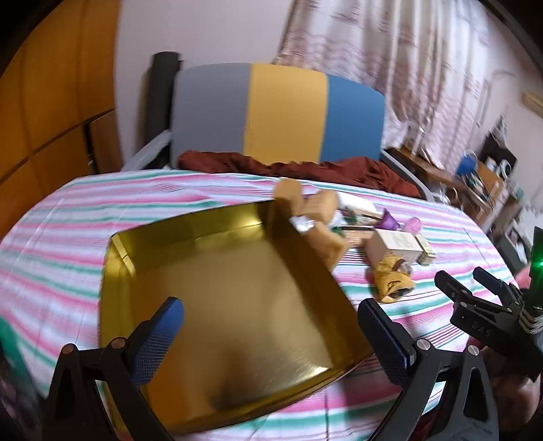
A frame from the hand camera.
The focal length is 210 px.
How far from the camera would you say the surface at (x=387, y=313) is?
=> ~264 mm.
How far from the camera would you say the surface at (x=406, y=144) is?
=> ~1108 mm.
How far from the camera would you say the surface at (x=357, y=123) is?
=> ~917 mm.
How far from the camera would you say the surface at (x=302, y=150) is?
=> ~976 mm.
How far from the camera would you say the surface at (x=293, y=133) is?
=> ~923 mm.
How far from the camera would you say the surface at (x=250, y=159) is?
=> ~600 mm.
